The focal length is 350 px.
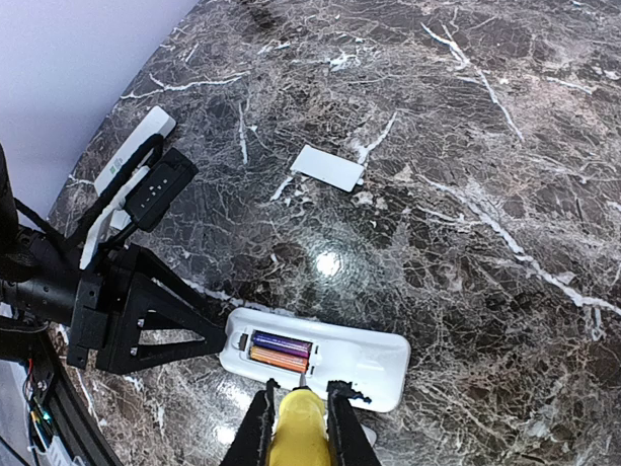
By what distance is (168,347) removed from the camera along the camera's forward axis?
0.680 feet

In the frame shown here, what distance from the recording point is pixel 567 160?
0.202m

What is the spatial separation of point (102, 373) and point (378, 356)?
29.0cm

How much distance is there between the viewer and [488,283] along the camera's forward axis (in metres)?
0.201

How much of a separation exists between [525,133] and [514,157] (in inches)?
0.98

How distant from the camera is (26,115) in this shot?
1.342 feet

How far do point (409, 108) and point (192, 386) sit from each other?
0.292 m

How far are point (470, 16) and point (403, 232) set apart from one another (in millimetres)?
243

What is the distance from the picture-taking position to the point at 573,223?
0.188 metres

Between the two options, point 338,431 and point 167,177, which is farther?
point 167,177

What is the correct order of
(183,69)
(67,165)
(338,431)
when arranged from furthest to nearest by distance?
(67,165) → (183,69) → (338,431)

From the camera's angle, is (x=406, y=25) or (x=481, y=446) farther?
(x=406, y=25)

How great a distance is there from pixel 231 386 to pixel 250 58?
35.9 centimetres

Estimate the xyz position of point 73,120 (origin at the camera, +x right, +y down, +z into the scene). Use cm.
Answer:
(-40.2, -19.2, 47.3)

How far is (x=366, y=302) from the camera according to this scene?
229 mm

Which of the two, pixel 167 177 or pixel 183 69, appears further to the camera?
pixel 183 69

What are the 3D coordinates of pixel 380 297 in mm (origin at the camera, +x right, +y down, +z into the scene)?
(47, 43, 226)

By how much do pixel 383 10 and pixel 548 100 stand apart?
0.208 meters

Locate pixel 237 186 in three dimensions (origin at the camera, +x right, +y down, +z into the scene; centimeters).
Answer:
(-6.7, -4.2, 31.1)

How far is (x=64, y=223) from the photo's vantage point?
17.19 inches

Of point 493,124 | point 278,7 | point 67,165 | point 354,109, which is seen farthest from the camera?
point 67,165

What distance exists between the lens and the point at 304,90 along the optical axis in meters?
0.323

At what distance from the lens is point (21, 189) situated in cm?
44.2
